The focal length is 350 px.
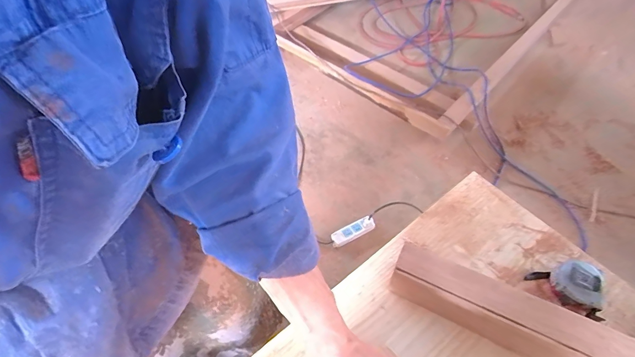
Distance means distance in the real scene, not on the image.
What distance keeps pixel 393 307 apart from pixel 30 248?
433 mm

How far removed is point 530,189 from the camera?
147.5cm

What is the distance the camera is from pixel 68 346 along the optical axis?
0.817 feet

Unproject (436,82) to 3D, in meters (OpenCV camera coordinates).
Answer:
(0.585, -0.474, 1.710)

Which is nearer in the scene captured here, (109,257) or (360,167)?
(109,257)

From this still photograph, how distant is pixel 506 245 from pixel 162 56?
0.557 m

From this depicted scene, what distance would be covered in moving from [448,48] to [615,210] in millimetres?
1055

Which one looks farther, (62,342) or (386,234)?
(386,234)

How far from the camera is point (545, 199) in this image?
1.455 meters

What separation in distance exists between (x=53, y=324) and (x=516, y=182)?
1.635 meters

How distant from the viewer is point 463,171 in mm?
1485

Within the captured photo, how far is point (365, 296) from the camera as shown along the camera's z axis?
1.661 ft

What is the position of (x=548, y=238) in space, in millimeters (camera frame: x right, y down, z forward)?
(367, 95, 552)

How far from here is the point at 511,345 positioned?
1.480 ft

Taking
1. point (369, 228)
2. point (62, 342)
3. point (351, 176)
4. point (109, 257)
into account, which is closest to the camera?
point (62, 342)

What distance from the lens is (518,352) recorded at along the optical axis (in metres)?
0.456

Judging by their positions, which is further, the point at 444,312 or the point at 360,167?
the point at 360,167

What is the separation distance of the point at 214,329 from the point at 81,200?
0.329 m

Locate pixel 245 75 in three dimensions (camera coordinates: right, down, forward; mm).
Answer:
(-54, -78, 261)

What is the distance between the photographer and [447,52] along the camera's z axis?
1.812 m

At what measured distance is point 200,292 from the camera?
1.276 ft

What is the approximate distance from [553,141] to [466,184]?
1348mm

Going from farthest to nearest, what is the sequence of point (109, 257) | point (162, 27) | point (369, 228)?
point (369, 228) → point (109, 257) → point (162, 27)
